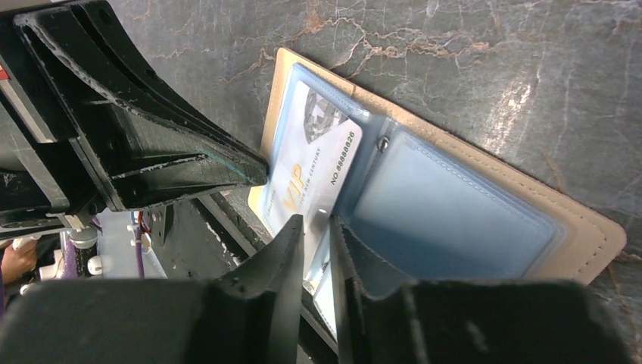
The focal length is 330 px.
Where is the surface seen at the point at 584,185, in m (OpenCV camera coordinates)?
(0.074, 0.001, 0.090)

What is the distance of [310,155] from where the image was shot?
15.5 cm

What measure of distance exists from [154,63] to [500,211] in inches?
14.06

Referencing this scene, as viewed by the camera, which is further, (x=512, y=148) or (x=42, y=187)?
(x=42, y=187)

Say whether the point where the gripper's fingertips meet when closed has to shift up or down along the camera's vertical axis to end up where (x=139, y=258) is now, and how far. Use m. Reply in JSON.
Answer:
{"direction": "down", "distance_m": 0.078}

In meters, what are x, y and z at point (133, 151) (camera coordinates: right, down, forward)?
(-0.100, -0.017, 0.175)

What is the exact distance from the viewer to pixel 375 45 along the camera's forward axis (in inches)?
5.36

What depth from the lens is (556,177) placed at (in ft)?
0.310

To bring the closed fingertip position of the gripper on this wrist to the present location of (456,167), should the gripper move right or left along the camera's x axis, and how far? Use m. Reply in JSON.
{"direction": "right", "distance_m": 0.047}

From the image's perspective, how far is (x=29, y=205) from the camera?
0.952 ft

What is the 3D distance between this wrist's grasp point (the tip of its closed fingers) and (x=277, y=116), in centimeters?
7.1

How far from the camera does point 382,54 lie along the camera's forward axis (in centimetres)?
13.4

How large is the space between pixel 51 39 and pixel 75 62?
1.0 cm

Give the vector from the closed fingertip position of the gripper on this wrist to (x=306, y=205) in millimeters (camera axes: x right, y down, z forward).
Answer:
(-5, -6, 10)

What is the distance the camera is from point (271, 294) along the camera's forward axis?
0.059 metres

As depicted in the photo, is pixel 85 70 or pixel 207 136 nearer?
pixel 85 70

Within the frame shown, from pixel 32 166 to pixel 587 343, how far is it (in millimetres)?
198

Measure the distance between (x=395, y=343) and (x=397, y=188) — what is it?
0.304 ft

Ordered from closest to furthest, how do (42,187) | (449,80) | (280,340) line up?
1. (280,340)
2. (449,80)
3. (42,187)

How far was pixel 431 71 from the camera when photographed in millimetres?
119

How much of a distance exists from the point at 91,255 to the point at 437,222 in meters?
0.807

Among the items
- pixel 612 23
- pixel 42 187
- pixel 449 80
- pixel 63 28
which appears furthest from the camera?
pixel 42 187

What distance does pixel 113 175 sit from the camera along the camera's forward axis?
168 mm

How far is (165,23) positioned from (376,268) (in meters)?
0.323

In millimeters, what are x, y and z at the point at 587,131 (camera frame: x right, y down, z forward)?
(73, -14, 88)

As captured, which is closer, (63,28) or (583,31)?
(583,31)

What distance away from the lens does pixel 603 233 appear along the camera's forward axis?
0.287 ft
